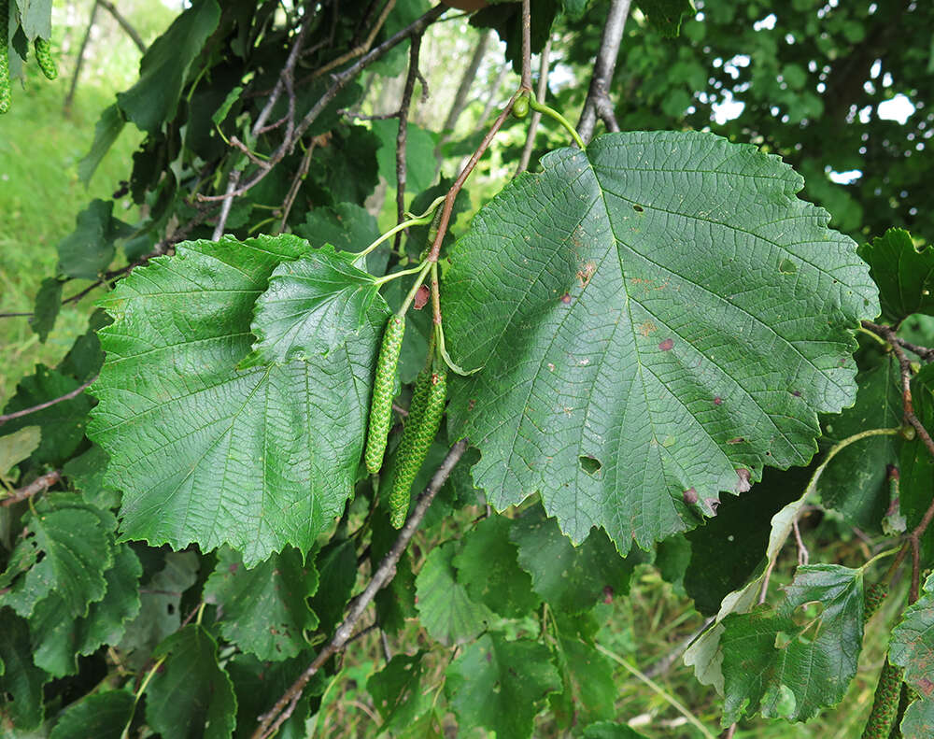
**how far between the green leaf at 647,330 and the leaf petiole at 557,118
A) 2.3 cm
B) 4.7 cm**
B

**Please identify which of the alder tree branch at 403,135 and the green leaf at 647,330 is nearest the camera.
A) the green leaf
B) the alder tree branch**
A

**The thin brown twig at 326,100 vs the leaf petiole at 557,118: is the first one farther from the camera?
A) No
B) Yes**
B

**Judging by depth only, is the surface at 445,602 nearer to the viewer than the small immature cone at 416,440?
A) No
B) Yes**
A

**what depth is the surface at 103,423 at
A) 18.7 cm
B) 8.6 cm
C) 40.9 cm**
A

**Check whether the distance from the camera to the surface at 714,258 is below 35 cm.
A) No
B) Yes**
B

